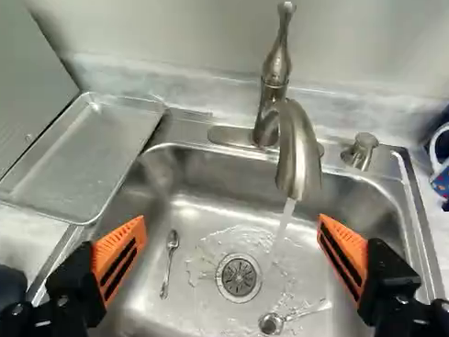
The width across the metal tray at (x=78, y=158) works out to 31.6 cm.
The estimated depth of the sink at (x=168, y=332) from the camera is 47.6 cm.
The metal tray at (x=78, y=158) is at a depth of 47.0 cm.
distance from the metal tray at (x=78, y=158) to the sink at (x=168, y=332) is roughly 42.7 cm
